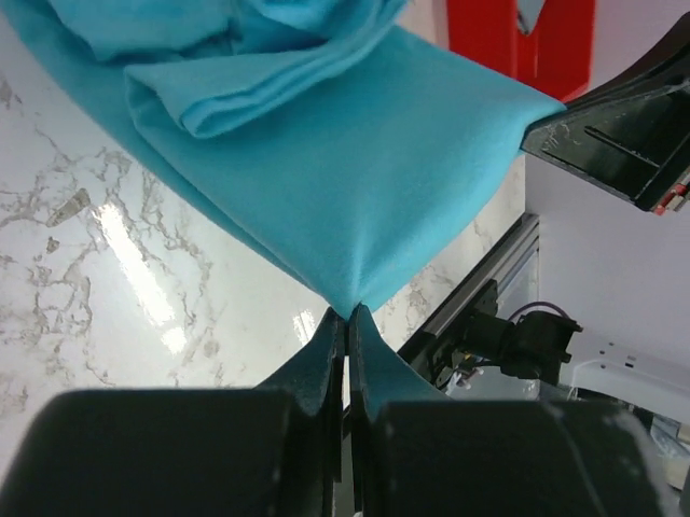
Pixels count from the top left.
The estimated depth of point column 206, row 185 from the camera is 16.5 cm.
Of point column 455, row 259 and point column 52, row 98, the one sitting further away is point column 455, row 259.
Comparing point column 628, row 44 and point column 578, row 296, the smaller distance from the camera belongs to point column 628, row 44.
